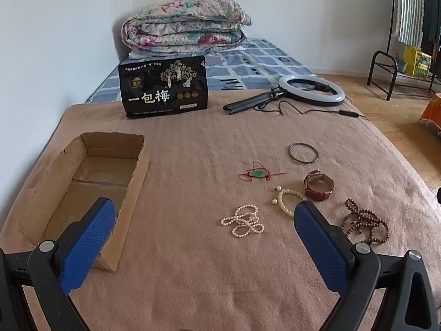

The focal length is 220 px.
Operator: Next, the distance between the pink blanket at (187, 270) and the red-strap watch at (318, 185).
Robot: 10.9 inches.
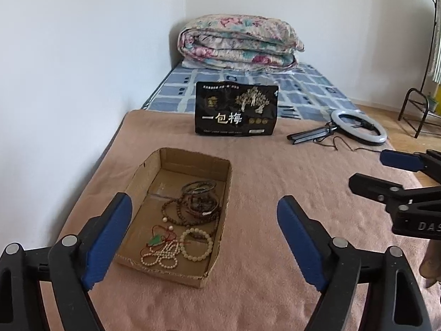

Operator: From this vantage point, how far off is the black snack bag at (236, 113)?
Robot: 23.4 inches.
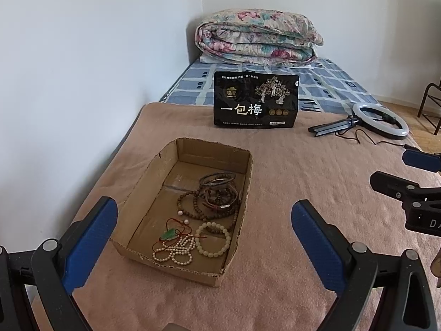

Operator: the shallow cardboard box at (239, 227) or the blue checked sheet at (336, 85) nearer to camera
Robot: The shallow cardboard box.
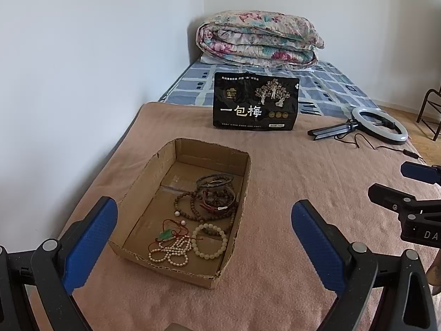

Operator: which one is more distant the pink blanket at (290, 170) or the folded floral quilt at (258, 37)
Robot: The folded floral quilt.
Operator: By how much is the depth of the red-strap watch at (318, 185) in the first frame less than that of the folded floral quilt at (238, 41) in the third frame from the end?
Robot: 30.3 inches.
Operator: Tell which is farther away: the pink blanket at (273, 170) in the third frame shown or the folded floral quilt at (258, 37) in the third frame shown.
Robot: The folded floral quilt.
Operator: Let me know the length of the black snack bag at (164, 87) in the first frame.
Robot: 9.2 inches.
